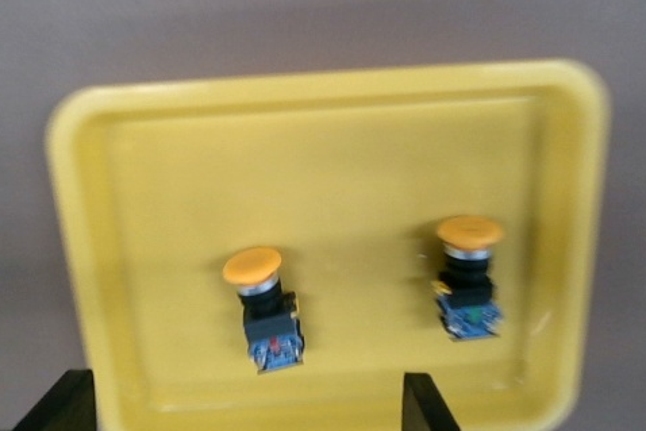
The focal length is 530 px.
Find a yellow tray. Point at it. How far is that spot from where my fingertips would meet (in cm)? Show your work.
Where the fingertips would meet: at (255, 385), depth ≈ 16.4 cm
Yellow tray: at (327, 153), depth ≈ 33.3 cm
Forward = object depth - fingertip depth = 33.3 - 16.4 = 16.9 cm
Right of the fingertips ≈ 3.5 cm
Down from the fingertips ≈ -8.6 cm
Distance = √(forward² + right² + down²) = √(16.9² + 3.5² + (-8.6)²) = 19.3 cm
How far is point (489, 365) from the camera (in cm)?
38.2
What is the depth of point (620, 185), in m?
0.344
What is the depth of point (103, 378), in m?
0.348
